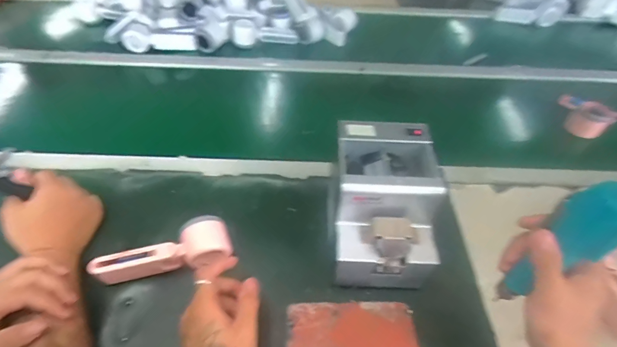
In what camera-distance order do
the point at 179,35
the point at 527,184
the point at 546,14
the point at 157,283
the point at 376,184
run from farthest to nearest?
1. the point at 546,14
2. the point at 179,35
3. the point at 527,184
4. the point at 157,283
5. the point at 376,184

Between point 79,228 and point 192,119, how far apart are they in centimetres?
91.8

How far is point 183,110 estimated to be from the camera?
1.290 meters

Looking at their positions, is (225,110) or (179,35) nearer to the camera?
(179,35)

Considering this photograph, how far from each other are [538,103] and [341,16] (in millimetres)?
597

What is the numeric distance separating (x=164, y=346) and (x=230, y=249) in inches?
5.34

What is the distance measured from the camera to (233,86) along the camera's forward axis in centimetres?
120.2

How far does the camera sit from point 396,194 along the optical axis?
0.397 m

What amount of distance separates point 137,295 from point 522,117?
1099 mm

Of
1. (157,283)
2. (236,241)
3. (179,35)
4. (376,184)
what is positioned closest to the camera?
(376,184)

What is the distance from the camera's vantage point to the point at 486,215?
24.10 inches

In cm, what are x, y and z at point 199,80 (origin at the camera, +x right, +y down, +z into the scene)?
(-37.9, -32.4, 118.2)

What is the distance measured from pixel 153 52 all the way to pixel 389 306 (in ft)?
2.648

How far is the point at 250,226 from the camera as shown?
0.528m

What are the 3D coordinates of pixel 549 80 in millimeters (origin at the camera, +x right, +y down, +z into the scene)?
(606, -234, 855)

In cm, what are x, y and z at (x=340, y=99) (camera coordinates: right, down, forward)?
(9.2, -21.1, 96.9)

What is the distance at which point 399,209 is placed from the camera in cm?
41.1

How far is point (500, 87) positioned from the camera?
0.884 m

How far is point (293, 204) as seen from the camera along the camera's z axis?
1.755 feet

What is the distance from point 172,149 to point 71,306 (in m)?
1.105

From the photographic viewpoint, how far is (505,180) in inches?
23.63

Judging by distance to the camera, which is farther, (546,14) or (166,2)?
(546,14)

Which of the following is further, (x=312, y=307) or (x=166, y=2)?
(x=166, y=2)
